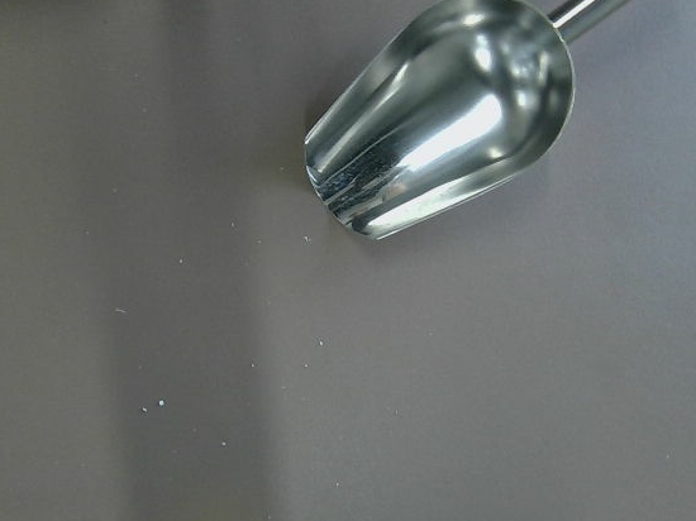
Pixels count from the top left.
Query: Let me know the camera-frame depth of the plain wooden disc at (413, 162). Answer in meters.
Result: can't see any plain wooden disc
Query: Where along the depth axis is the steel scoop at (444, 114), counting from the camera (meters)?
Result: approximately 0.311 m
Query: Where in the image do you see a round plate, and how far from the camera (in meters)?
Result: can't see any round plate
